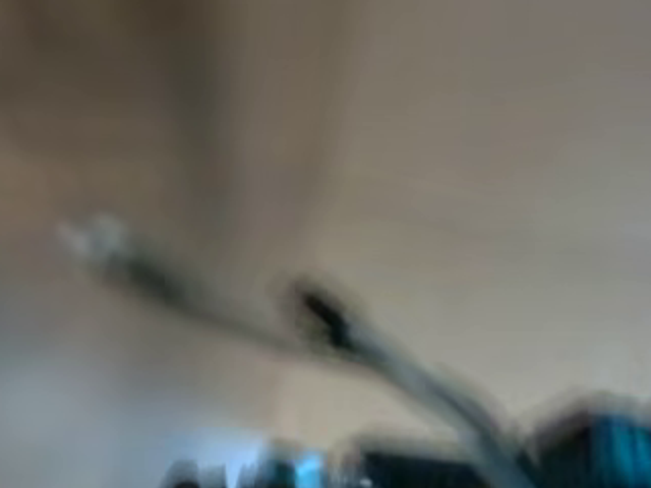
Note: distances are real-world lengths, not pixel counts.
1. how far is it the spot at 371,208 to the spot at 273,238
0.214 m
2. Which one is more distant from the lens: the spot at 273,238 or the spot at 247,159?
The spot at 273,238
3. Camera distance of the spot at 643,428?
0.247 m
4. What distance separates the spot at 550,324 from the camera?
0.898 m
